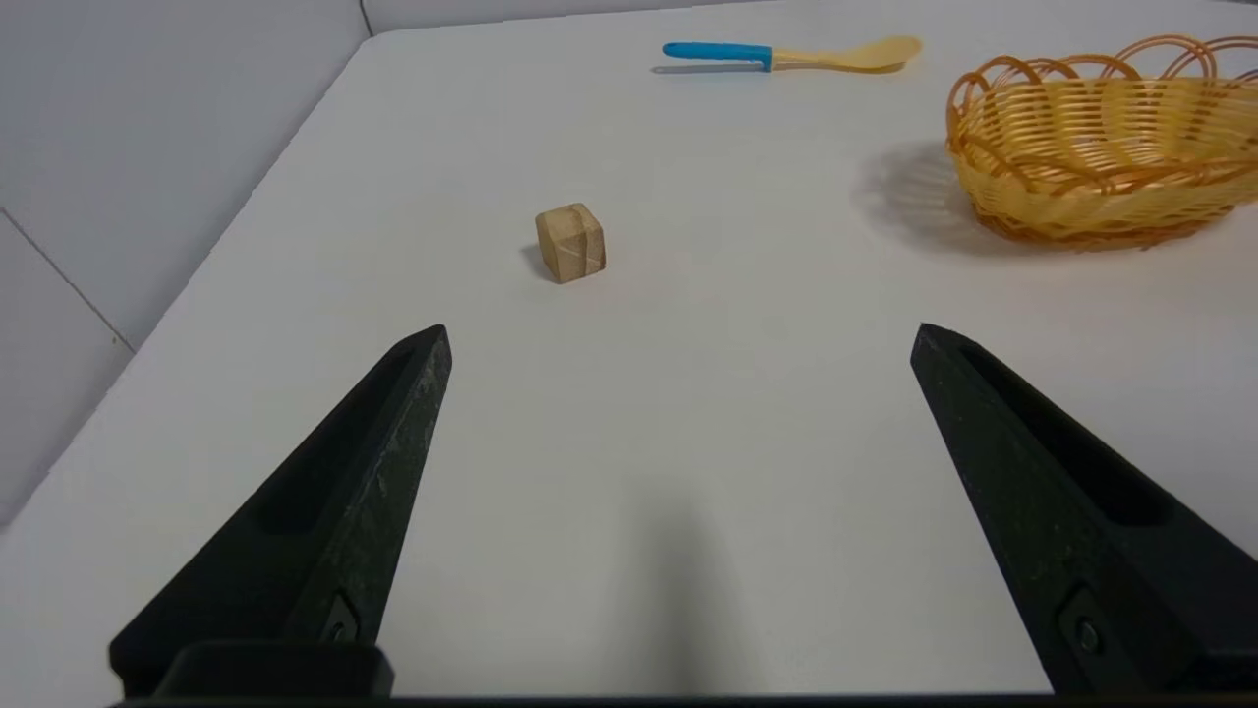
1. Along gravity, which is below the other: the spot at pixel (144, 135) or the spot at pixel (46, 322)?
It's the spot at pixel (46, 322).
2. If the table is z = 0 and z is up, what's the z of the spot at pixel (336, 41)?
Its height is 1.6 cm.
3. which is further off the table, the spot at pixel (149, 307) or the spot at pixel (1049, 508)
The spot at pixel (1049, 508) is higher.
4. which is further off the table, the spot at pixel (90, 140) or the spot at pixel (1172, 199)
The spot at pixel (90, 140) is higher.
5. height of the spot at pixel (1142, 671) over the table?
It's 12.1 cm up.
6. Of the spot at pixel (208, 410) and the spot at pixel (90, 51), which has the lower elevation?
The spot at pixel (208, 410) is lower.
